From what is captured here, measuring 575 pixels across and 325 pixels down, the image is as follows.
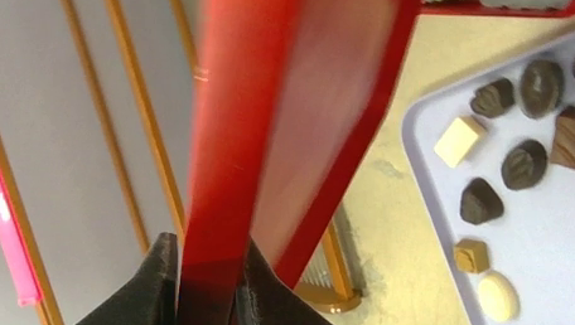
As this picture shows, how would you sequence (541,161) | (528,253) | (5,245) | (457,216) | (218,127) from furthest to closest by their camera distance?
(5,245), (457,216), (528,253), (541,161), (218,127)

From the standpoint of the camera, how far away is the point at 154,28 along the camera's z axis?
0.710 m

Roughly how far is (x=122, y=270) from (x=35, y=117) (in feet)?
0.734

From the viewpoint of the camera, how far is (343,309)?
1.887ft

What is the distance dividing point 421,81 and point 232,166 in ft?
1.289

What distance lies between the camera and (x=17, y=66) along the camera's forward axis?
628mm

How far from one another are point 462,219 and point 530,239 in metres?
0.055

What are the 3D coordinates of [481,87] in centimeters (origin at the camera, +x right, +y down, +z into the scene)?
(13.5, -5.2, 41.2)

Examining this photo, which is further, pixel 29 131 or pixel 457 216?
pixel 29 131

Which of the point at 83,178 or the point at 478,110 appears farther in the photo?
the point at 83,178

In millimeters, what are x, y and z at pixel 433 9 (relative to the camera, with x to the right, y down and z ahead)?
(94, -101, 382)

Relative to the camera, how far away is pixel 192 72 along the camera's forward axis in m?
0.739

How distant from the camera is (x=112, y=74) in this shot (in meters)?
0.651

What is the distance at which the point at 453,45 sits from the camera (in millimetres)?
423

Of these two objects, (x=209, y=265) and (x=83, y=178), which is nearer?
(x=209, y=265)

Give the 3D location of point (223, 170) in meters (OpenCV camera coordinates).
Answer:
(-0.010, 0.001, 0.084)

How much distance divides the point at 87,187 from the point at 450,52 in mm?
459

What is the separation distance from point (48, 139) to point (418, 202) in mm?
438

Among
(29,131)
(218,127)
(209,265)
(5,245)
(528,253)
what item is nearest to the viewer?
(218,127)

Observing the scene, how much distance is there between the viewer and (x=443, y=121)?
0.446 m

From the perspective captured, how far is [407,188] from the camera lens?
498 millimetres

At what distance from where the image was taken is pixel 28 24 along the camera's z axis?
2.095 ft

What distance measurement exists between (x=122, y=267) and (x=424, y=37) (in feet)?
1.536
